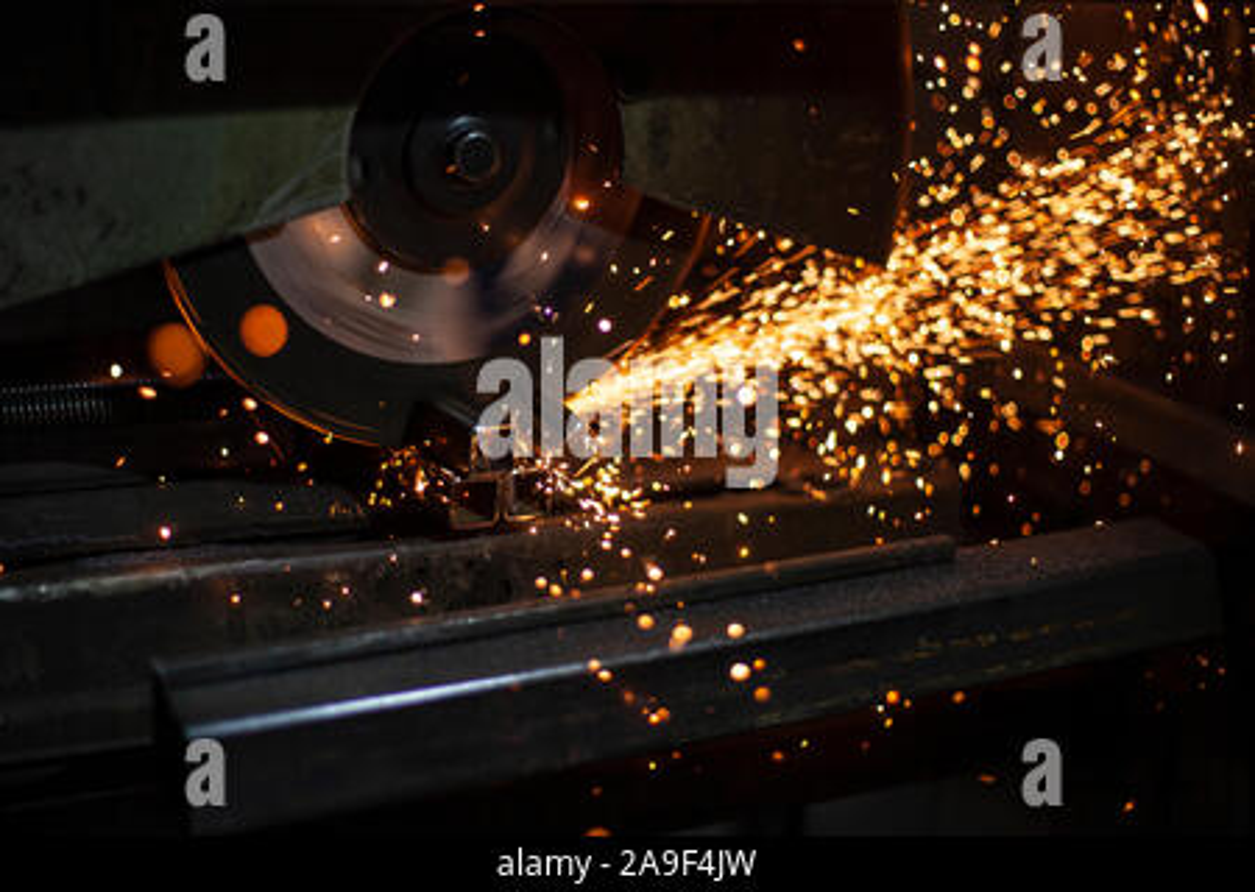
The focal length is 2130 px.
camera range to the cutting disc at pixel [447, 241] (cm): 132.0
